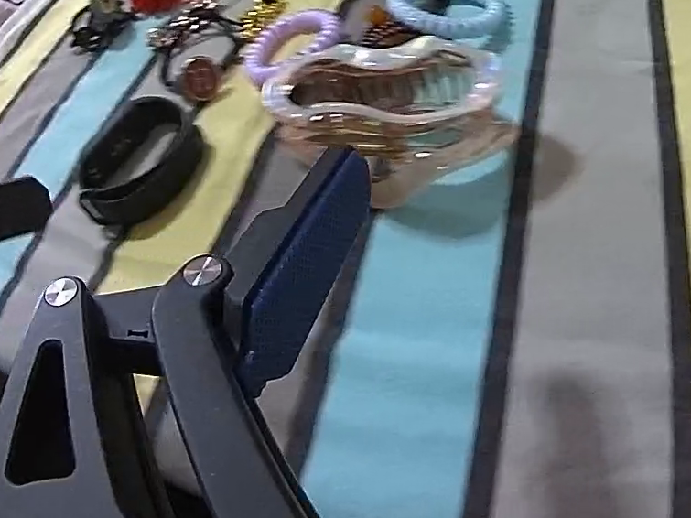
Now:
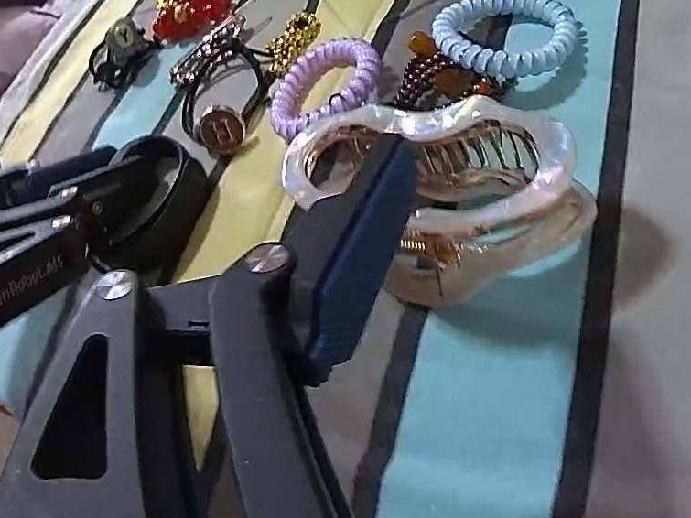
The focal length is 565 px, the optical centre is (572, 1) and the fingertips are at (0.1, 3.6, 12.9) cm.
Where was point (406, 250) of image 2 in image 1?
[366, 152]
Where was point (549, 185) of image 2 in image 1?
[483, 93]
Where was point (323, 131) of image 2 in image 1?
[296, 68]
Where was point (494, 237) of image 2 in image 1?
[436, 137]
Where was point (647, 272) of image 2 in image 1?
[559, 179]
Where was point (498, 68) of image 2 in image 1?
[441, 30]
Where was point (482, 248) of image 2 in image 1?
[426, 153]
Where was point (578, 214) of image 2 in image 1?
[504, 131]
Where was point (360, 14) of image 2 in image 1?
out of view
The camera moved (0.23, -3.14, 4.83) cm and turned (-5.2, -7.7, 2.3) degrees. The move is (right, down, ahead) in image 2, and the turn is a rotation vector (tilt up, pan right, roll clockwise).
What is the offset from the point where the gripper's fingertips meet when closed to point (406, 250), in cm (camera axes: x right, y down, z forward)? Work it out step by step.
Match in image 1: (366, 152)
Lens distortion: too large to triangulate
Estimated depth ≈ 13.6 cm
Right of the camera ≈ -4.5 cm
Down from the camera ≈ 6.7 cm
Offset = (right, down, depth) − fingertips = (-4.5, 6.7, 13.6) − (0.1, 3.6, 12.9) = (-4.6, 3.1, 0.7) cm
Between the fingers? no
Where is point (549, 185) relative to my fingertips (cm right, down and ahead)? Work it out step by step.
Match in image 1: (483, 93)
Lens distortion: small
Corrected for the turn = (483, 93) rotated by (5.2, 7.7, -2.3) degrees = (563, 42)
Disparity in y = 42 − 185 = -143 px
Pixels from centre = 42 − 1 = 41 px
Depth = (focal length × move down − pixels from centre × move ahead) / disparity = (565 × (-3.14) − 41 × 4.83) / (-143) = (-1774.1 − 198.03) / (-143) = -1972.13 / (-143) = 13.8 cm
Right of the camera ≈ -0.6 cm
Down from the camera ≈ 4.7 cm
Offset = (right, down, depth) − fingertips = (-0.6, 4.7, 13.8) − (0.1, 3.6, 12.9) = (-0.7, 1.1, 0.9) cm
Between the fingers? maybe
